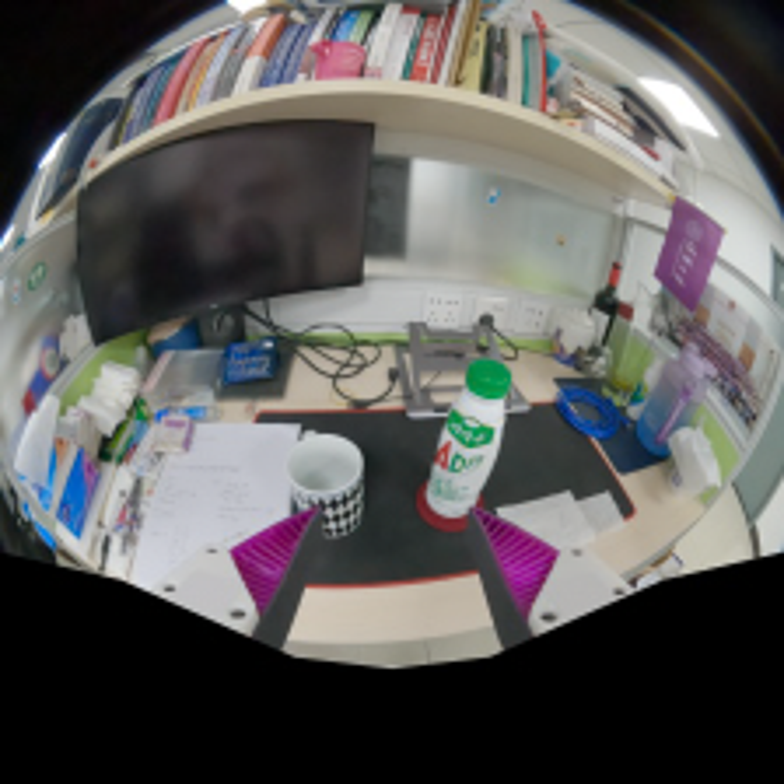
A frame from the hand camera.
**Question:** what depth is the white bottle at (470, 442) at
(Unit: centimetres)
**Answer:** 27.0 centimetres

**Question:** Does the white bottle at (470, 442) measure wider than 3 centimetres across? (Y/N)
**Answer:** Y

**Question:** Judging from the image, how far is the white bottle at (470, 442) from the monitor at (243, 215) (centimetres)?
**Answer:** 46.5 centimetres

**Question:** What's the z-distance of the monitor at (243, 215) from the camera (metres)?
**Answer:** 0.384 metres

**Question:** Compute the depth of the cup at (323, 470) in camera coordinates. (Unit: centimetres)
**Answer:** 34.2 centimetres

